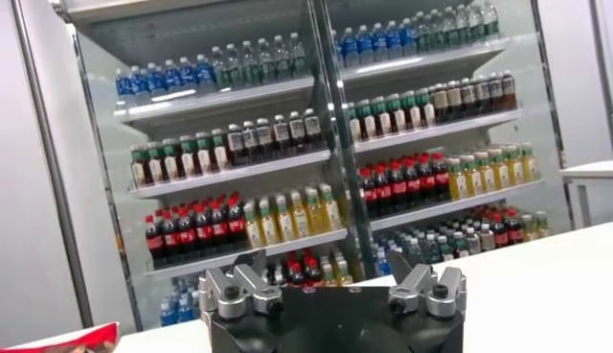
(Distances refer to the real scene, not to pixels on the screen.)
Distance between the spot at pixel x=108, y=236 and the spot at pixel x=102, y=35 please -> About 1.19 m.
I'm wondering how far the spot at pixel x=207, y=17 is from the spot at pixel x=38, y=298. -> About 1.91 m.
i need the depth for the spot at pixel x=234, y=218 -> About 1.37 m.
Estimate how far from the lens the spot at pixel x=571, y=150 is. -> About 2.22 m.
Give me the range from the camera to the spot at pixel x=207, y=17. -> About 1.40 m.
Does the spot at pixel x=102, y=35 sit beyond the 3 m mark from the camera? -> No.
